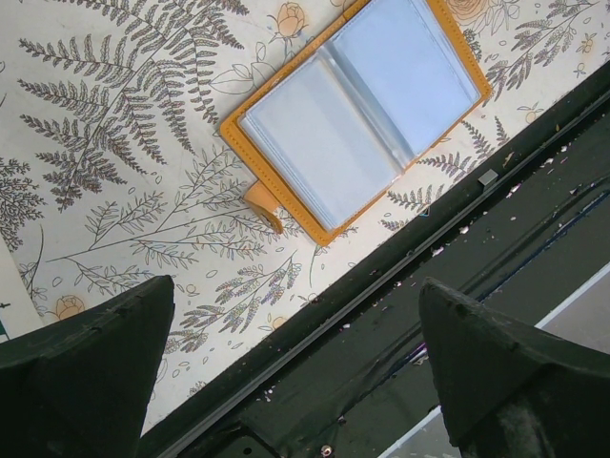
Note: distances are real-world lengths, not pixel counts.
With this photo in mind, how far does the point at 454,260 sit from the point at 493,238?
36 mm

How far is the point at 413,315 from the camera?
0.315 meters

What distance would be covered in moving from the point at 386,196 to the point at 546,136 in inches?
5.47

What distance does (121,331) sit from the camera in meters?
0.103

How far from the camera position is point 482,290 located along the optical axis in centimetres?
32.5

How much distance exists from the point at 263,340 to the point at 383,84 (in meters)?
0.188

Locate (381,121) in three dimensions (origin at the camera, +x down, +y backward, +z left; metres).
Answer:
(-0.068, -0.260, -0.048)

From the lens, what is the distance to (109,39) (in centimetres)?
21.7

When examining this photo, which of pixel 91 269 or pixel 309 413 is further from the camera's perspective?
pixel 309 413

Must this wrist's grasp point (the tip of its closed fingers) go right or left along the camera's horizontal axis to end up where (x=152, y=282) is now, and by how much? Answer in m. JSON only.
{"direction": "left", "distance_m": 0.045}

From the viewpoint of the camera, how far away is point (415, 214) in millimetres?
294

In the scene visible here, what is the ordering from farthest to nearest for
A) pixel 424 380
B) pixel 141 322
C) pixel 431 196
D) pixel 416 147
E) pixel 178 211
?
1. pixel 424 380
2. pixel 431 196
3. pixel 416 147
4. pixel 178 211
5. pixel 141 322

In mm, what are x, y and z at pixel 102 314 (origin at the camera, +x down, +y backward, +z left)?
(21, -100, 50)

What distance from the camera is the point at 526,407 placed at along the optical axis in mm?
78

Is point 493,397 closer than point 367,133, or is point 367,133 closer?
point 493,397

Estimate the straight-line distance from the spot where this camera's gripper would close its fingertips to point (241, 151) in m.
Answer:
0.120

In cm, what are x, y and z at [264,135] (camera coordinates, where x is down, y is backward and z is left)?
(-5.5, -24.1, 2.4)

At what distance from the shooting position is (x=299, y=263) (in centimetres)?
28.0

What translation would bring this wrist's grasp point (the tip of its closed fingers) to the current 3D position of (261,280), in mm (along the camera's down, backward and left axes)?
(14, -126, 25)

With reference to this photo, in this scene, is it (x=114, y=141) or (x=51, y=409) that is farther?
(x=114, y=141)

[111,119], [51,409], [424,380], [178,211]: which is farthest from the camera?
[424,380]

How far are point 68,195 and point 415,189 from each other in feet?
0.723

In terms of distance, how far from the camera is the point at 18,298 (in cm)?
23.6

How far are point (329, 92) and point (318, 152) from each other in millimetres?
36

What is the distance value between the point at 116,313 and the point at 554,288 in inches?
13.92

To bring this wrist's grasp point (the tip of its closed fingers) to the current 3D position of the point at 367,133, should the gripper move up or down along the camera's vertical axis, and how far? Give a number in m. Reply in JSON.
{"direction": "up", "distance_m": 0.080}

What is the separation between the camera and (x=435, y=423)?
34.7cm
